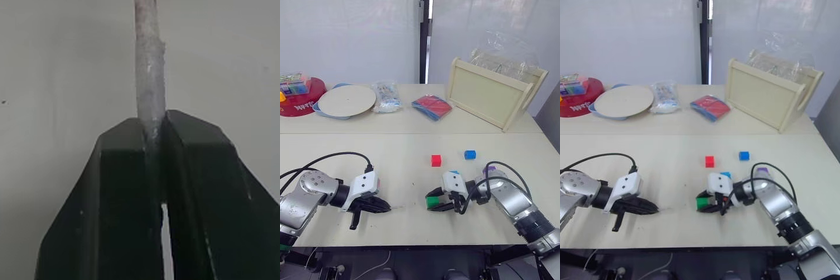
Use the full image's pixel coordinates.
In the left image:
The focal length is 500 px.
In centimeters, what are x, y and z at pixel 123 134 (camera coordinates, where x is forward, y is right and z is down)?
(8.5, -0.3, -0.1)

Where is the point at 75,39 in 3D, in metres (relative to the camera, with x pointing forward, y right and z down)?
(0.129, -0.017, -0.027)

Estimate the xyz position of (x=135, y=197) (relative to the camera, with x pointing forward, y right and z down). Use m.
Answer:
(0.069, -0.001, 0.008)

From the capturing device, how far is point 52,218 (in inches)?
4.57

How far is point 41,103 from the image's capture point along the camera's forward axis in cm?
12.3

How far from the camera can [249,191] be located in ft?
0.24

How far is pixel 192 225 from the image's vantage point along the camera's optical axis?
68 mm

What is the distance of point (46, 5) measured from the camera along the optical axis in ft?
0.43

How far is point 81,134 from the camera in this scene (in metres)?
0.12

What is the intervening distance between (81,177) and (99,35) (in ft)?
0.20

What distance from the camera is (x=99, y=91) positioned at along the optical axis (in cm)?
12.6

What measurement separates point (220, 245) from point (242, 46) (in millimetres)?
85

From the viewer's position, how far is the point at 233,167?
0.07 metres

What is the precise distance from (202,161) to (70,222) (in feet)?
0.07

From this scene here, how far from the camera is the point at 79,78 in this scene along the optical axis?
126 millimetres
